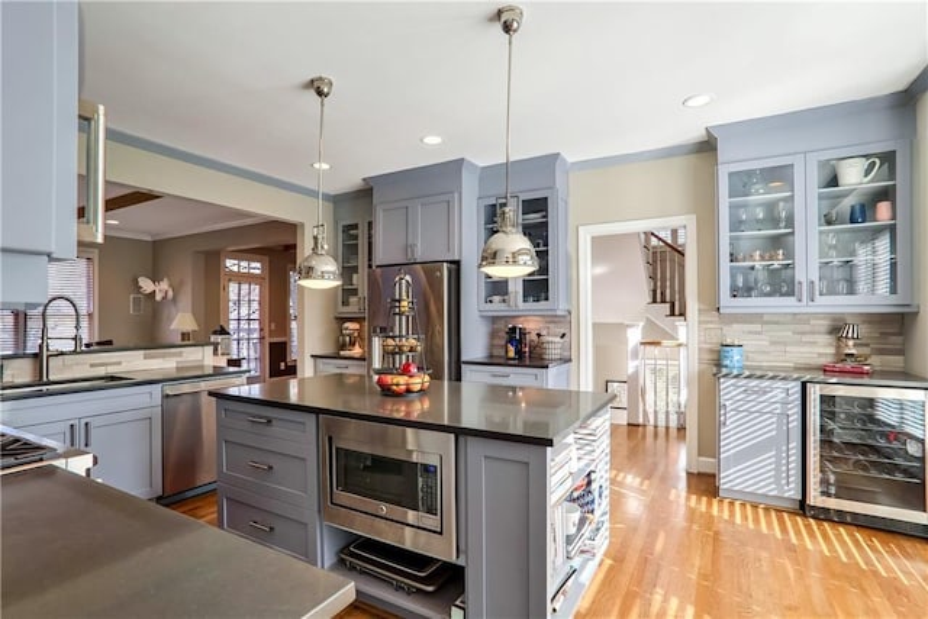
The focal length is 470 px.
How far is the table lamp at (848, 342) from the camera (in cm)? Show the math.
Edges: (849, 322), (847, 362)
Real span ≈ 27.1 cm
Apparent span = √((849 − 847)² + (362 − 322)²) = 40 px
Distance from the camera = focal length × real span / apparent span = 470 × 27.1 / 40 = 318.4 cm
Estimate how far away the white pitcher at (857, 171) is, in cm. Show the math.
Edges: (834, 171), (880, 166)
Real span ≈ 30.1 cm
Apparent span = √((880 − 834)² + (171 − 166)²) = 46 px
Distance from the camera = focal length × real span / apparent span = 470 × 30.1 / 46 = 307.5 cm
